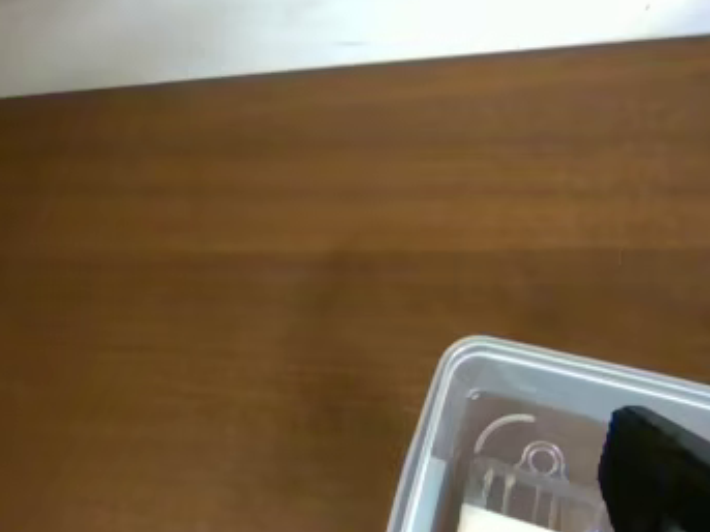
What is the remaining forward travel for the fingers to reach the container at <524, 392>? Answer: 235 mm
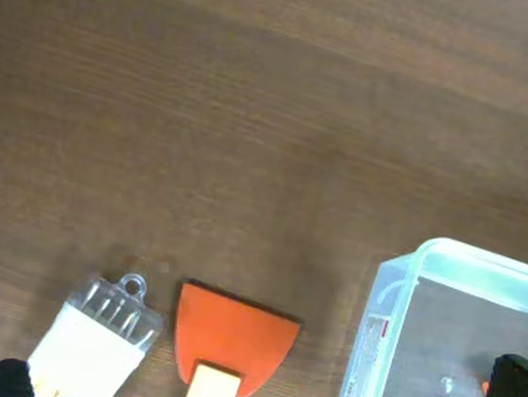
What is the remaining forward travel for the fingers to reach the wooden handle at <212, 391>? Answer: 189 mm
